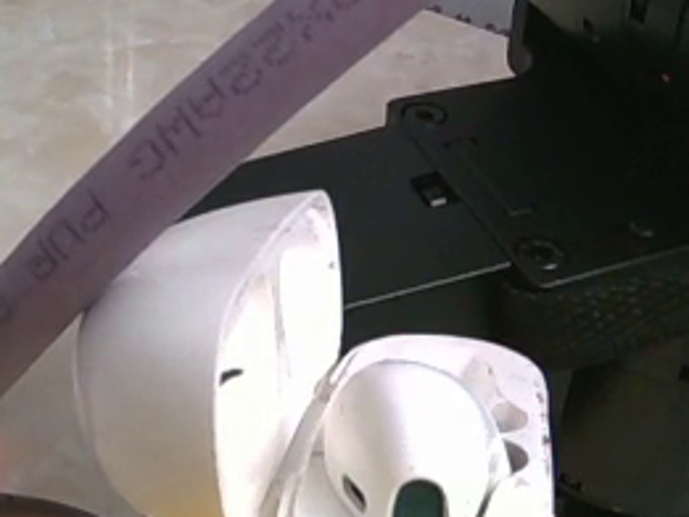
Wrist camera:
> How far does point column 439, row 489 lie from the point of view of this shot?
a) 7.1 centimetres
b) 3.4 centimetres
a
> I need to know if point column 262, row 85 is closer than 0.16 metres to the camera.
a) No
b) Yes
b
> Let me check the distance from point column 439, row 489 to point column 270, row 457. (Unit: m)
0.014 metres
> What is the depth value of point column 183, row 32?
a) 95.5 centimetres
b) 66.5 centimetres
b
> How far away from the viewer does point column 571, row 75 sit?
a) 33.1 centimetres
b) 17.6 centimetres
b
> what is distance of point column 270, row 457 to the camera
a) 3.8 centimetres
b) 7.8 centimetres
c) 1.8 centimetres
b
